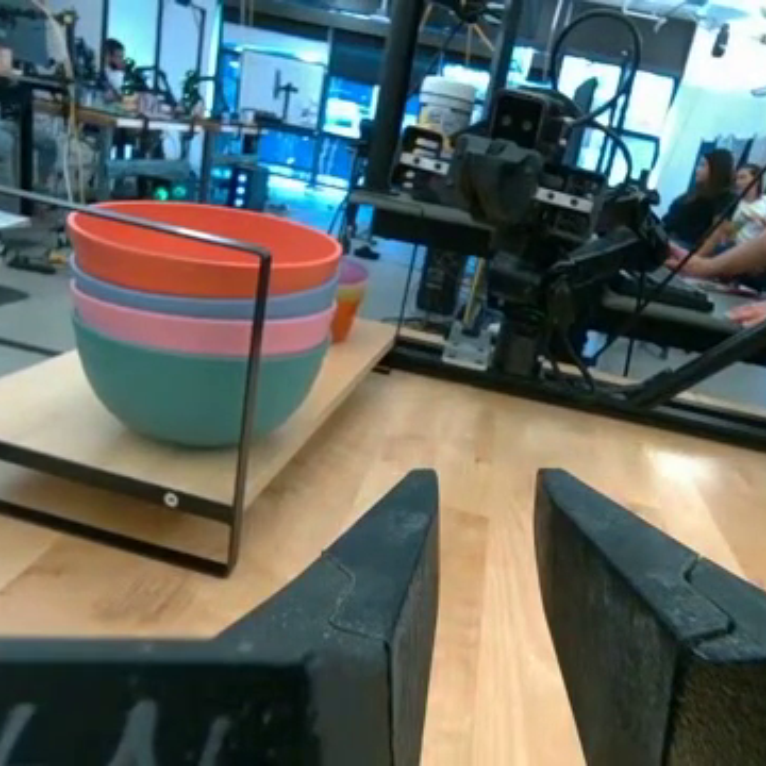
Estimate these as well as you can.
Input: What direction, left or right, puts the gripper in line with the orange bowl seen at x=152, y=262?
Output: Left!
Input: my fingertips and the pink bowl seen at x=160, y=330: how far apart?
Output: 29.5 centimetres from the fingertips.
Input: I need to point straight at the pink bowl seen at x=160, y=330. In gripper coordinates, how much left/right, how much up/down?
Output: The in-plane displacement from the gripper axis to the pink bowl seen at x=160, y=330 amounts to 15.1 centimetres to the left and 3.8 centimetres down.
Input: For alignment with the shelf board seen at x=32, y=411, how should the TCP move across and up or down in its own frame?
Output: Go 25.4 centimetres to the left and 10.0 centimetres down.
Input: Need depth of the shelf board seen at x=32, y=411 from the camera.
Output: 42.0 centimetres.
